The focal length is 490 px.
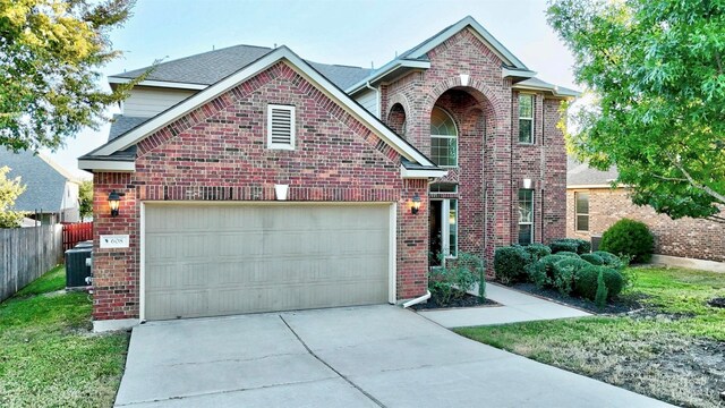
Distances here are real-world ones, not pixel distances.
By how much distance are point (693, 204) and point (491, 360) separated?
6753 mm

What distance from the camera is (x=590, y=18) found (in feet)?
32.4

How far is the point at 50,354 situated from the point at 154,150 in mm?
3628

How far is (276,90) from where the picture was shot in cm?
948

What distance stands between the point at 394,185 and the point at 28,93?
7.00m

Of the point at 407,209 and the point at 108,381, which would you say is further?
the point at 407,209

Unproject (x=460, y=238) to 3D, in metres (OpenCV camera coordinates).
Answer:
(2.98, 1.05, 14.78)

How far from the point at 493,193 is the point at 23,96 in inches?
457

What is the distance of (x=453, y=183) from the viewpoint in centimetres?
1470

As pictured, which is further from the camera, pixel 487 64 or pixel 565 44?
pixel 487 64

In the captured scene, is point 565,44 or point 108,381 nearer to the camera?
point 108,381

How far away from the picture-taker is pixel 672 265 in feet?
61.2

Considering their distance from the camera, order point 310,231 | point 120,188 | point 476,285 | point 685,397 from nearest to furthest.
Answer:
1. point 685,397
2. point 120,188
3. point 310,231
4. point 476,285

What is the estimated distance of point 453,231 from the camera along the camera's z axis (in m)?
14.8

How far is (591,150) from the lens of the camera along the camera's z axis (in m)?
9.74

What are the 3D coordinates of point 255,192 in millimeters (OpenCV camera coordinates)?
(-2055, -228, 9328)

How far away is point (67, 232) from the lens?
19.4 m

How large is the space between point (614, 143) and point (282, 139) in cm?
609

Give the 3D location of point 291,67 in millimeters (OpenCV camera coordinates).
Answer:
(-1397, -2693, 9586)

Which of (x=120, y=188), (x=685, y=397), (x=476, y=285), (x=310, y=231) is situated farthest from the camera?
(x=476, y=285)

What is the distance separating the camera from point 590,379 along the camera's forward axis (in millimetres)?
6305

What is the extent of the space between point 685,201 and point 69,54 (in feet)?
42.2

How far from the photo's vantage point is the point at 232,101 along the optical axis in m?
9.16
